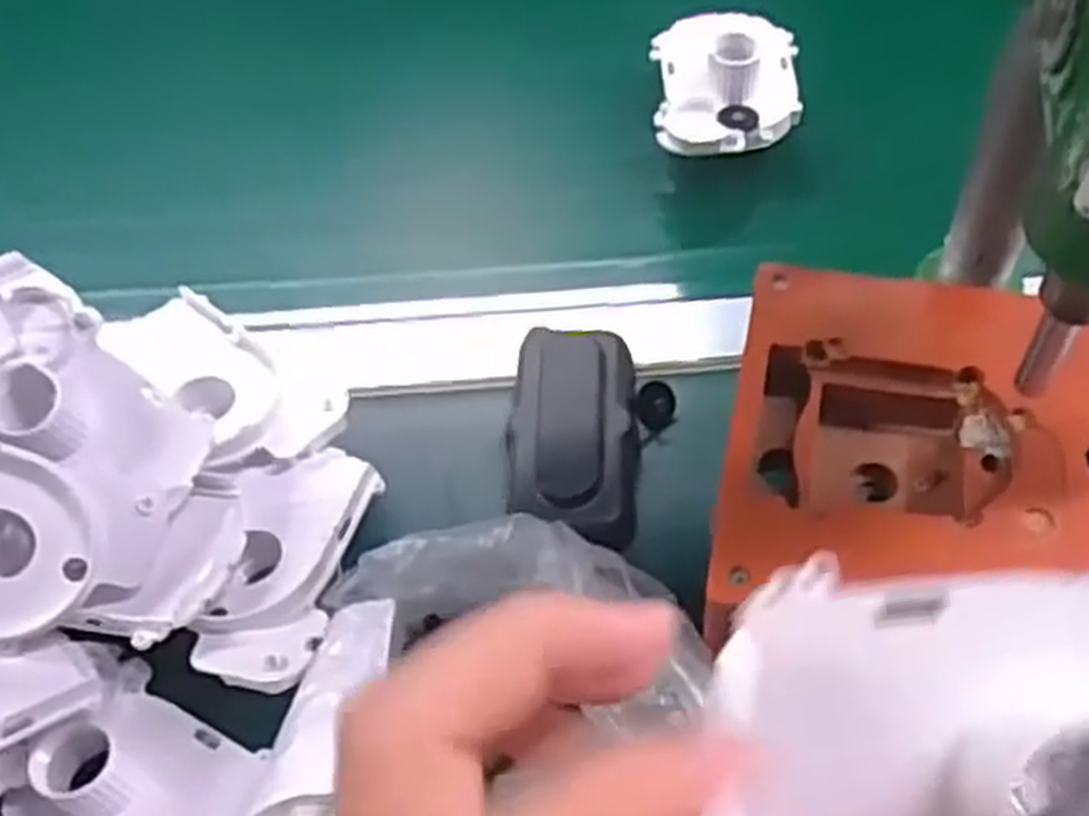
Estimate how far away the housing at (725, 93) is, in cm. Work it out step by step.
Edge pixels: (648, 53), (797, 53)
Real size ≈ 7.4 cm
Size in the image = 797 − 648 = 149 px
Focal length ≈ 1080 px
Depth = focal length × real size ÷ size in the image = 1080 × 7.4 ÷ 149 = 53.6 cm
